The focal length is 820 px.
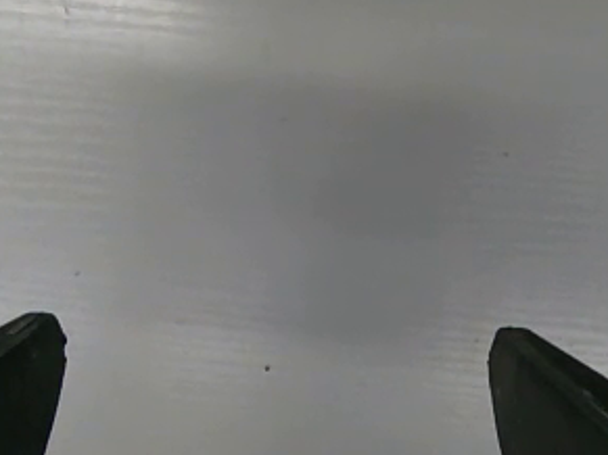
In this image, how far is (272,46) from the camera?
0.272m

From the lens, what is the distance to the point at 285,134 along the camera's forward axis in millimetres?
280

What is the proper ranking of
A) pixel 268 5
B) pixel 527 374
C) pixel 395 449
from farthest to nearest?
pixel 395 449 → pixel 268 5 → pixel 527 374

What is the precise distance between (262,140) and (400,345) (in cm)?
9.2

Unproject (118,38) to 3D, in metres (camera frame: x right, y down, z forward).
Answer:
(-0.060, -0.061, 0.267)

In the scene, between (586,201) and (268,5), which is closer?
(268,5)

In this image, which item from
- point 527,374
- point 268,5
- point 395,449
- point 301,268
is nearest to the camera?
point 527,374

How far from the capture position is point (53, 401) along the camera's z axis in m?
0.147

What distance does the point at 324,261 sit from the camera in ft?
0.964

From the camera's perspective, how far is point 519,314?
0.306 meters

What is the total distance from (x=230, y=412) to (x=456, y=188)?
0.118 meters

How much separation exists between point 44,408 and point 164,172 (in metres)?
0.148

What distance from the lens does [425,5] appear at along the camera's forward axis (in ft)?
0.892

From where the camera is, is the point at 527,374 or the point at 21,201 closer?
the point at 527,374

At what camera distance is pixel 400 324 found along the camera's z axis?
303mm

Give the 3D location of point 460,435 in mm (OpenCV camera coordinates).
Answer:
(61, 81, 318)

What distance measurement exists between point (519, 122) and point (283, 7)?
9.0 centimetres

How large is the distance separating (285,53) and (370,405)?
13.5 cm

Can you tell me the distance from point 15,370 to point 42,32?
167 millimetres

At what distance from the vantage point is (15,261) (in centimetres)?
28.5

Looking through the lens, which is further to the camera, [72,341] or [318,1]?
[72,341]

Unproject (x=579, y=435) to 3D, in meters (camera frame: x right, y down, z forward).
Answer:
(0.034, 0.025, 0.099)

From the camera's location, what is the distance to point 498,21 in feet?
0.903
